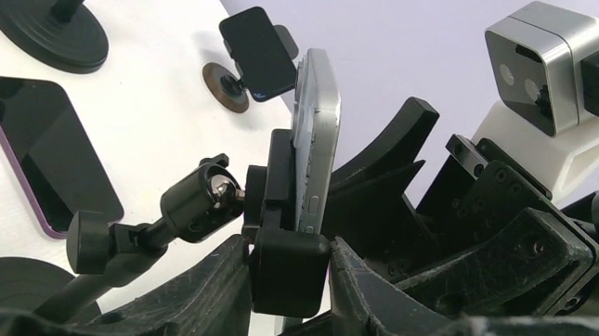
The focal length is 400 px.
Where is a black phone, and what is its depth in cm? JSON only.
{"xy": [260, 54], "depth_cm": 58.4}
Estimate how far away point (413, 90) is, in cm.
75.1
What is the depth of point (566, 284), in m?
0.131
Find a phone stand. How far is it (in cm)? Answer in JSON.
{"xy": [41, 16], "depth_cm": 39.0}
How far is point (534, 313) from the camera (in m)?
0.139
